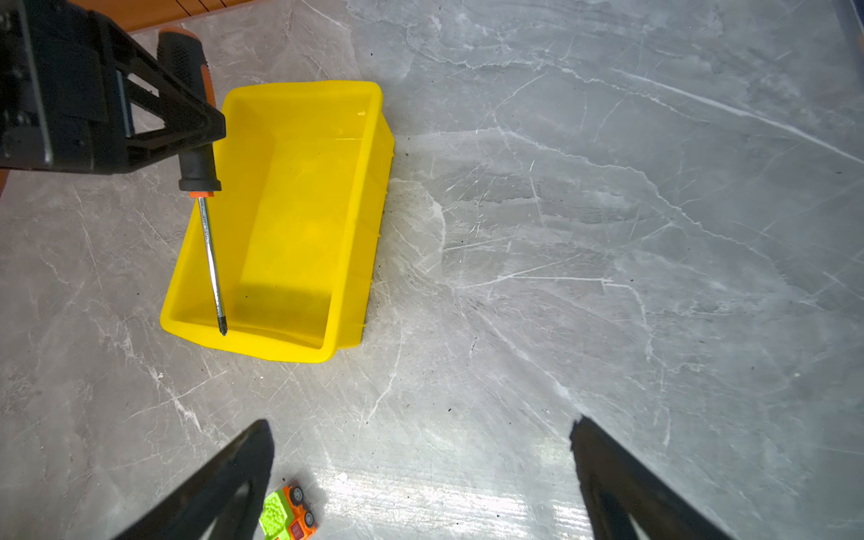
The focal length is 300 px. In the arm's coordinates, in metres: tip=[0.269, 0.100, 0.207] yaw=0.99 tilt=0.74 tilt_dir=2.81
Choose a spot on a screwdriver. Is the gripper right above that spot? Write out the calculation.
Screwdriver: at (178, 51)
Where the gripper would land: (472, 379)
Error right in the picture ≈ -0.163 m
Error up in the picture ≈ 0.194 m
Picture right, in the arm's axes = (cos(yaw), sin(yaw)) = (cos(0.99), sin(0.99)) = (0.549, 0.836)
Picture up, in the arm's axes = (-sin(yaw), cos(yaw)) = (-0.836, 0.549)
Move = error right * picture right + error up * picture up = -0.163 * (0.549, 0.836) + 0.194 * (-0.836, 0.549) = (-0.252, -0.030) m
Target = tip + move = (0.269, 0.100) + (-0.252, -0.030) = (0.017, 0.070) m
Length of the move = sqrt((-0.252)^2 + (-0.030)^2) = 0.254 m
Lined up (within 0.02 m)? 0.254 >= 0.02, so no
